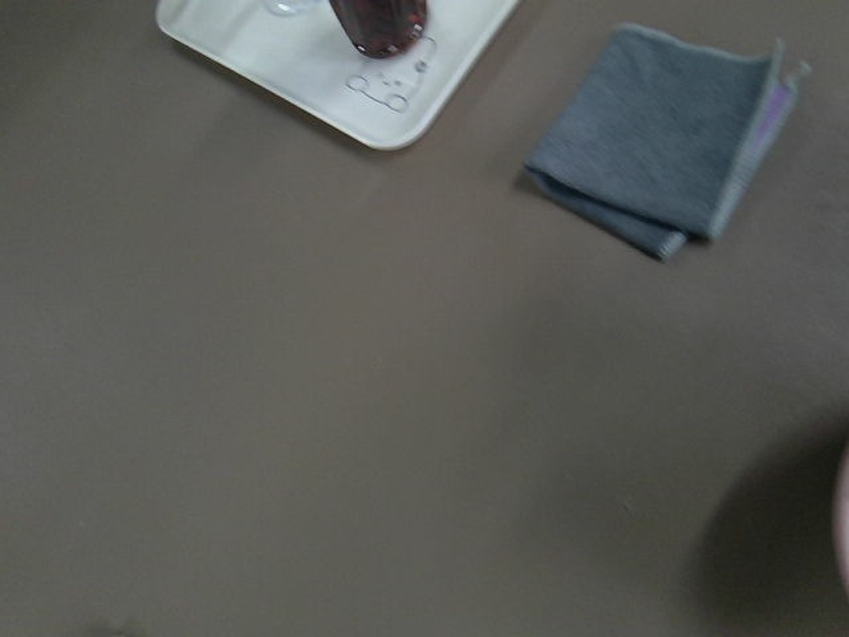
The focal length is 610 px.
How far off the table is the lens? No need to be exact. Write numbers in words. Three hundred eighty millimetres
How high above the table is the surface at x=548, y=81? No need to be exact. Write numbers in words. Zero millimetres
